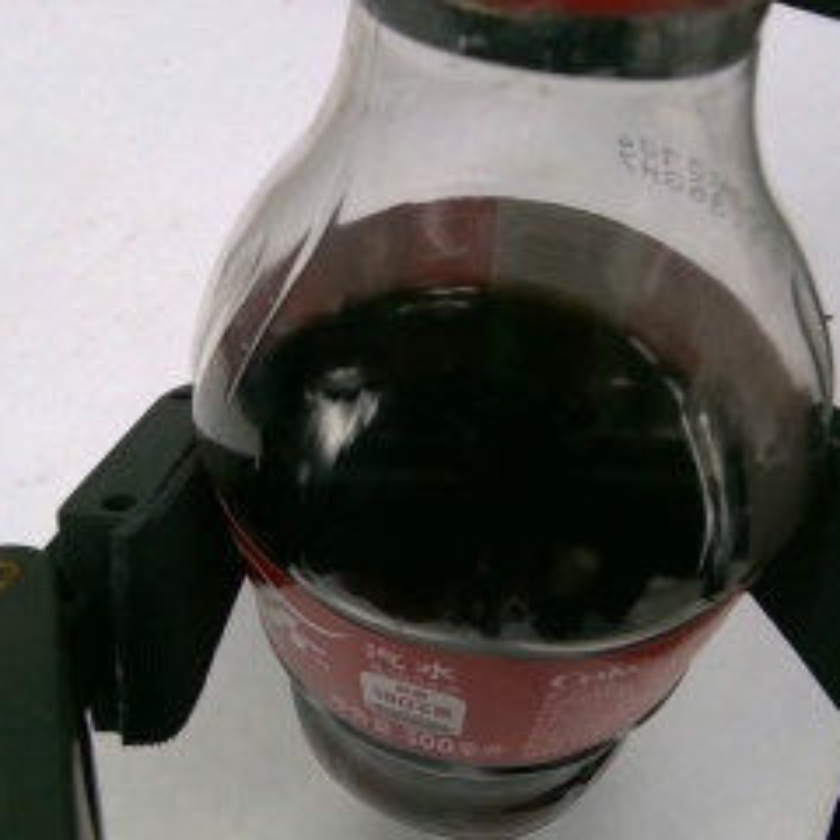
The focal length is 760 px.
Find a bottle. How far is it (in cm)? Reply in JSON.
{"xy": [516, 372], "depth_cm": 6.6}
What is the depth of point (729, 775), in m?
0.182
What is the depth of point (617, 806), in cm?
17.6
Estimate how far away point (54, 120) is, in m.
0.311
